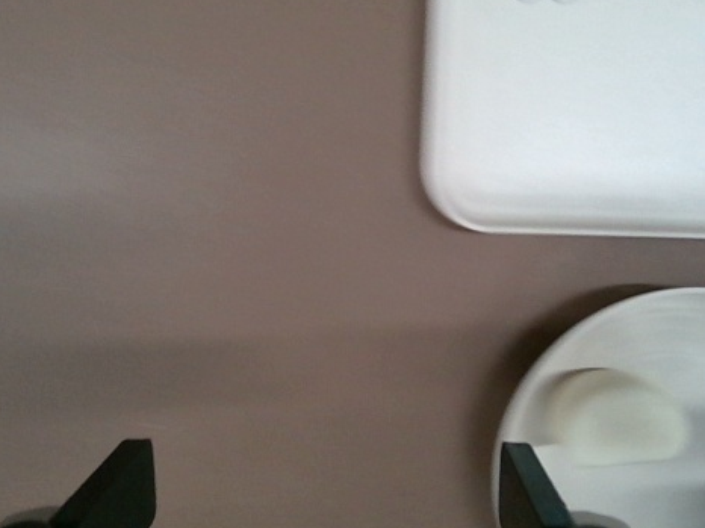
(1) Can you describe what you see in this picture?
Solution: I see a brownish surface with part of a white tray at the upper right, a round white dish holding a pale rounded object at the lower right, and two dark gripper fingers along the bottom edge.
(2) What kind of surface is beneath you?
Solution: A plain brownish surface
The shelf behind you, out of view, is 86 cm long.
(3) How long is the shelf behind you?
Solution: The shelf behind me is 86 cm long.
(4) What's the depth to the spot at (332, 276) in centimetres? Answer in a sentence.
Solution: It's about 31.0cm away.
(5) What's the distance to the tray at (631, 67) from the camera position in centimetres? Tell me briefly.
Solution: Somewhere near 30.2cm.
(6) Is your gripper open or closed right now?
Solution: Open
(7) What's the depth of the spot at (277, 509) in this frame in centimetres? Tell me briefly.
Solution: 32.5cm, roughly.
